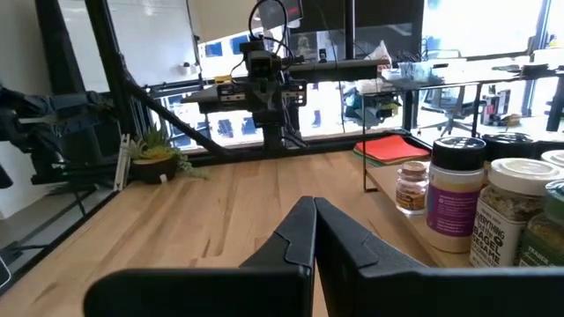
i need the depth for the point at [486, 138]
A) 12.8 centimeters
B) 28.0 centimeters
B)
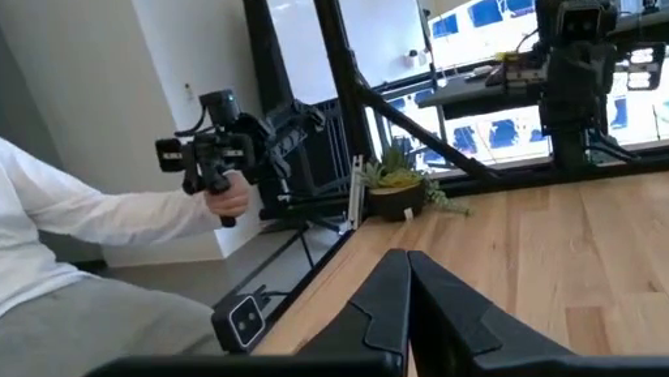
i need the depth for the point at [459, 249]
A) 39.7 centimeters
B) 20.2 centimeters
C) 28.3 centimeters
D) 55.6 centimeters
D)
